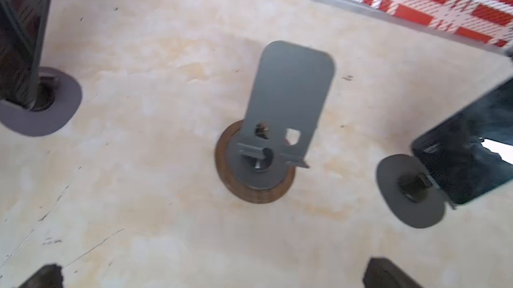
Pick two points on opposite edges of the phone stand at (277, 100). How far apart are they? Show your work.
Physical size ≈ 15.9 cm
Edge pixels: (249, 201), (293, 44)
Size in the image = √((293 - 249)² + (201 - 44)²) = 163 px
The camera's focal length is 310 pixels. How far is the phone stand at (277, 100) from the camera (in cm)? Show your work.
Distance from the camera = focal length · physical size / size in the image = 310 · 15.9 / 163 = 30.2 cm
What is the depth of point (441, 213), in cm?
36.2
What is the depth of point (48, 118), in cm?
33.9
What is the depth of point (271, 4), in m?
0.494
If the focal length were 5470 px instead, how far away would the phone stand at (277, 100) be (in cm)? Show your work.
Distance from the camera = focal length · physical size / size in the image = 5470 · 15.9 / 163 = 533.6 cm
